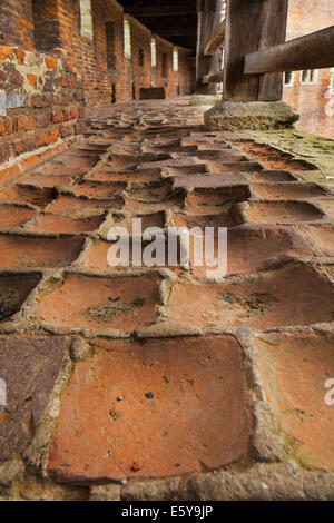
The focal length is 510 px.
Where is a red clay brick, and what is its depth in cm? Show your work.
Position in the image: (154, 410)
Endpoints: (53, 441), (245, 385)
Apparent size = √((245 − 53)² + (441 − 385)²) = 200 px
Real size ≈ 22.0 cm
Distance = focal length × real size / apparent size = 510 × 22.0 / 200 = 56.1 cm
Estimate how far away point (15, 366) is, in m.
0.571
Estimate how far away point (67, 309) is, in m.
0.596
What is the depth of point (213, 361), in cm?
57.0
